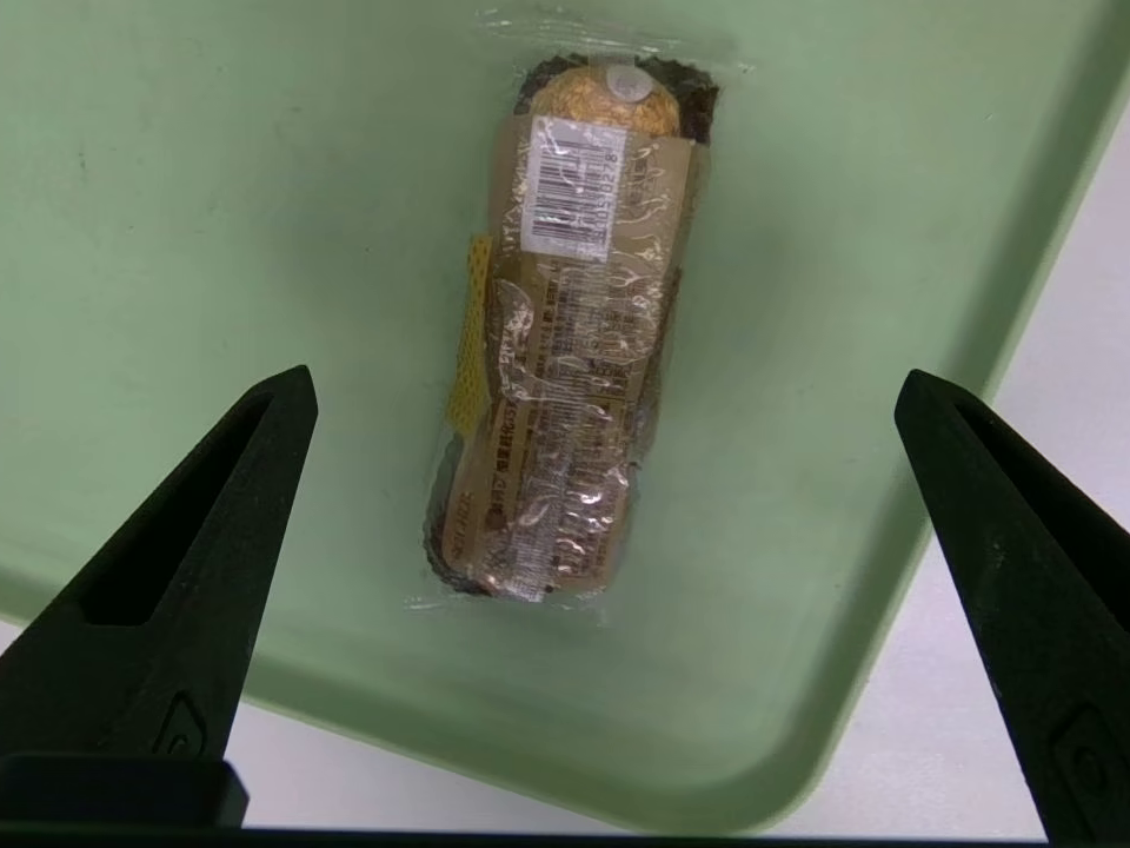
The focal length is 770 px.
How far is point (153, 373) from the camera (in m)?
0.200
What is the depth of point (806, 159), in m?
0.170
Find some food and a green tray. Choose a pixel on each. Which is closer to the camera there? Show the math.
Food: pixel (560, 355), depth ~ 15.4 cm
Green tray: pixel (14, 237), depth ~ 19.6 cm
Compare the depths: 15.4 < 19.6
Closer to the camera: food
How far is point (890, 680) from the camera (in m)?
0.196
